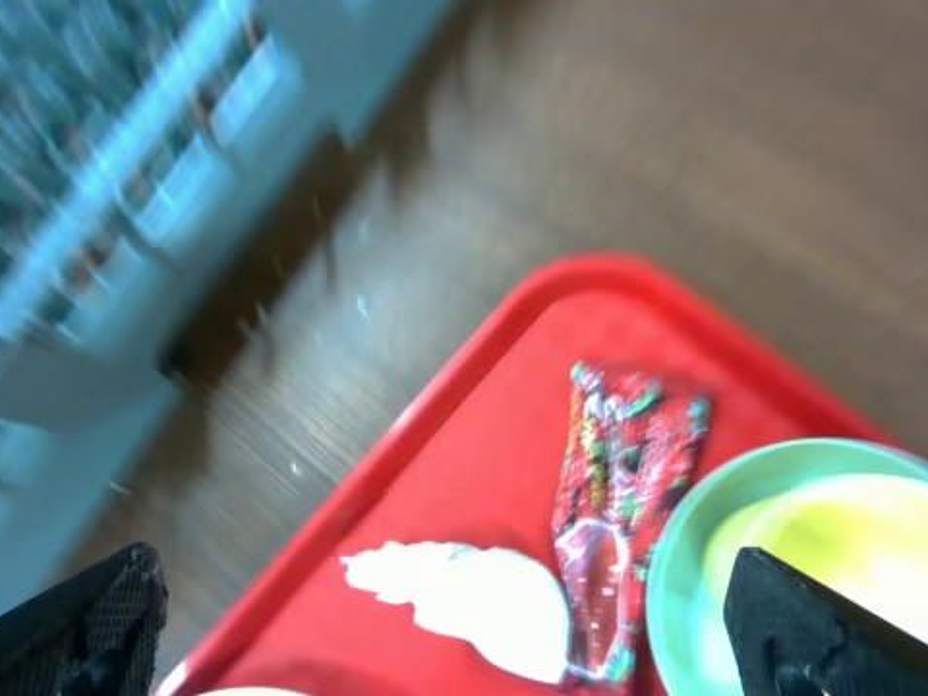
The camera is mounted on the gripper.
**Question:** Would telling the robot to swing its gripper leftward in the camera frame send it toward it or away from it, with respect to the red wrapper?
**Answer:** Away from it

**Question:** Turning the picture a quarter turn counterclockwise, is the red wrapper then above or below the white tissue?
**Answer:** Above

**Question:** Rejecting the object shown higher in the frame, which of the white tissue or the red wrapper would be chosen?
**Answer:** The white tissue

